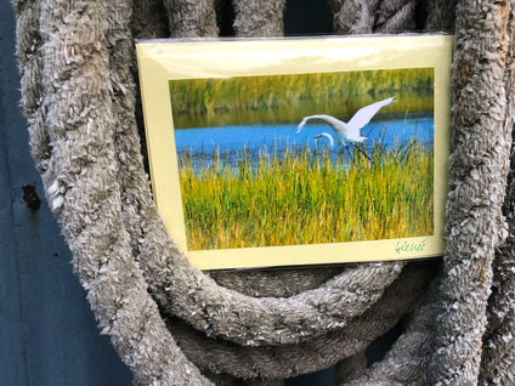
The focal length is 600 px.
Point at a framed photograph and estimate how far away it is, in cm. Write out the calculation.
Position in the image: (300, 147)
Edge pixels: (147, 145), (448, 149)
Size in the image = sqrt((448 - 147)^2 + (149 - 145)^2) = 301 px
True size: about 17.2 cm
Depth = focal length * true size / size in the image = 600 * 17.2 / 301 = 34.3 cm
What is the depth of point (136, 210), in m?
0.33
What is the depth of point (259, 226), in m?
0.35
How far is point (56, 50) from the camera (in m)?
0.29
